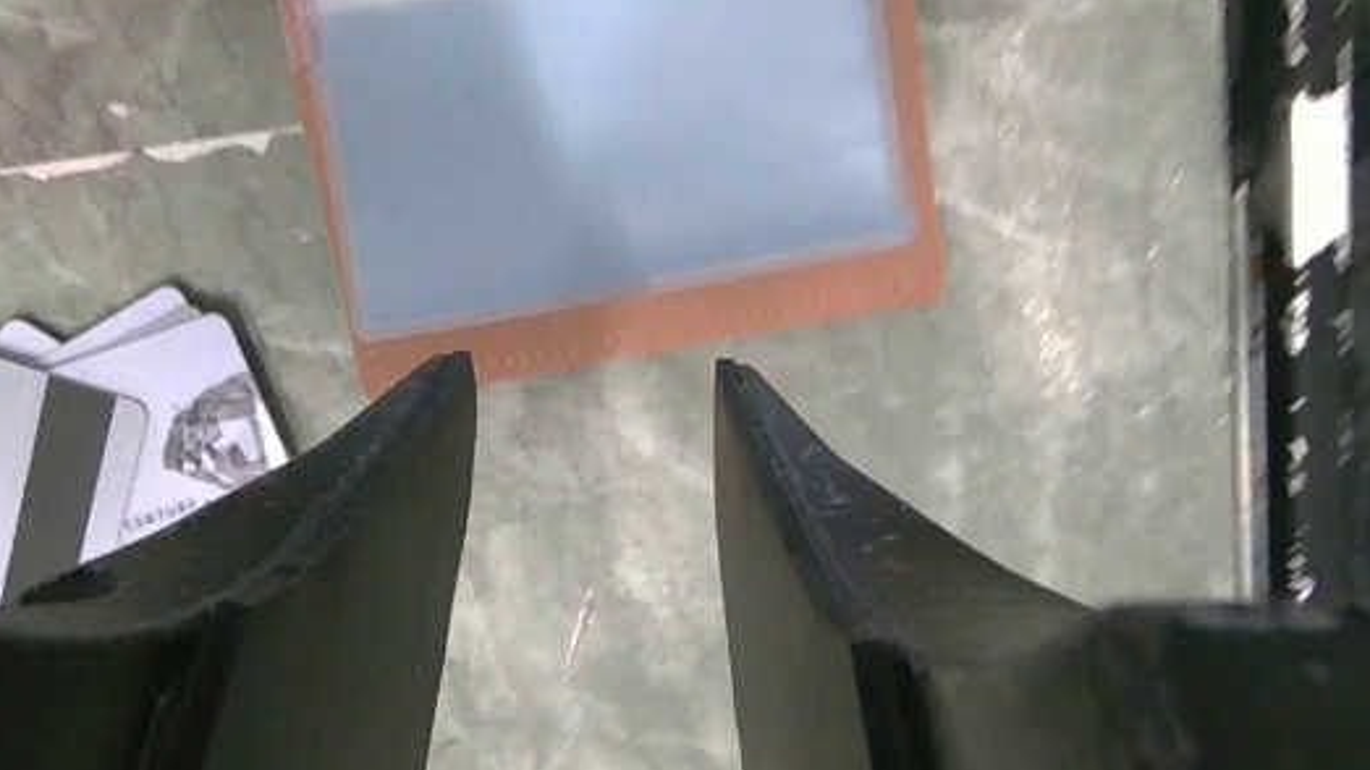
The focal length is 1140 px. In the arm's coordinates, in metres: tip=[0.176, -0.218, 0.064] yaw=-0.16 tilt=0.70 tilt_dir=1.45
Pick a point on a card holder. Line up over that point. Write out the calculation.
Card holder: pixel (622, 168)
Going straight down, the gripper lands at: (616, 293)
Offset right in the picture ≈ 0.000 m
Offset up in the picture ≈ 0.022 m
Picture right, in the arm's axes = (cos(yaw), sin(yaw)) = (cos(-0.16), sin(-0.16)) = (0.987, -0.159)
Picture up, in the arm's axes = (-sin(yaw), cos(yaw)) = (0.159, 0.987)
Move = offset right × picture right + offset up × picture up = 0.000 × (0.987, -0.159) + 0.022 × (0.159, 0.987) = (0.003, 0.022) m
New position = tip + move = (0.176, -0.218) + (0.003, 0.022) = (0.179, -0.196) m
Length of the move = √(0.003² + 0.022²) = 0.022 m
Lined up to begin with (within 0.02 m)? 0.022 ≥ 0.02, so no
